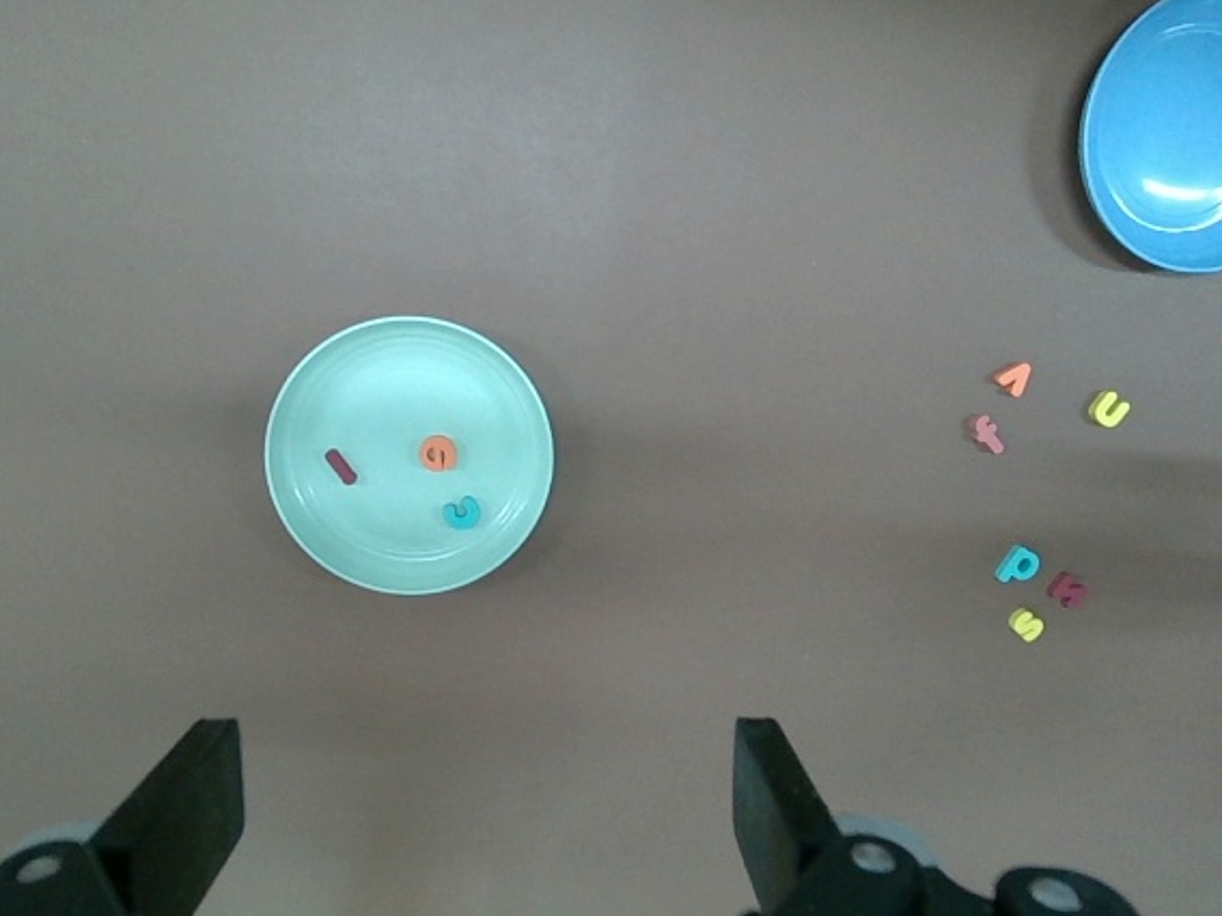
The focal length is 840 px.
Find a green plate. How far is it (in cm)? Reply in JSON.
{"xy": [386, 520], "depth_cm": 60.6}
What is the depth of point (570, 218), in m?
0.580
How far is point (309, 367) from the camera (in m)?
0.563
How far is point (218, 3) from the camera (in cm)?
53.6
